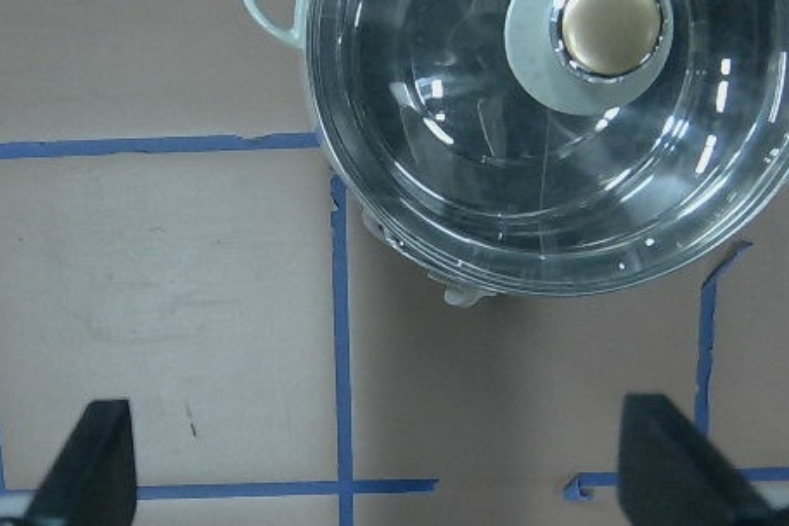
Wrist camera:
how do i move the hand so it points straight at the lid @ (570, 25), left/right and up/down
In inches, please.
right by 3.2 in / up by 3.2 in

From the fingertips, how far forward (along the gripper axis) is the lid @ (570, 25), in inches?
6.7 in

